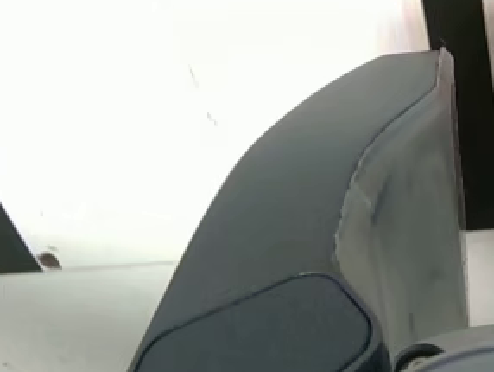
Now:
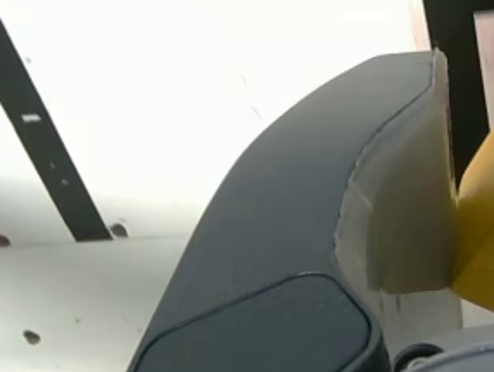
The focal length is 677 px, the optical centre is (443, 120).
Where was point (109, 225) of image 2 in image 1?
[37, 255]
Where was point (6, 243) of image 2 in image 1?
out of view
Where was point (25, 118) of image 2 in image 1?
out of view
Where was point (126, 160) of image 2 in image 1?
[52, 177]
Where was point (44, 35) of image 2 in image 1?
out of view
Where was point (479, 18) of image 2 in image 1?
out of view
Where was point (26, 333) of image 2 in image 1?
out of view
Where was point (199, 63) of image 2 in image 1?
[136, 57]
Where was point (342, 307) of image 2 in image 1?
on the gripper
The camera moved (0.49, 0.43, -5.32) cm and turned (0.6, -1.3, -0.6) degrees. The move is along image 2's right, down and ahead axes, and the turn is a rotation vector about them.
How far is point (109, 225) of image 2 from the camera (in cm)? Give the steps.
Same point in image 1: (37, 255)
Lens distortion: too large to triangulate
Estimated depth ≈ 31.8 cm
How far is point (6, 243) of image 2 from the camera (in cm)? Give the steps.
Same point in image 1: out of view, so can't triangulate
Estimated depth ≈ 33.0 cm
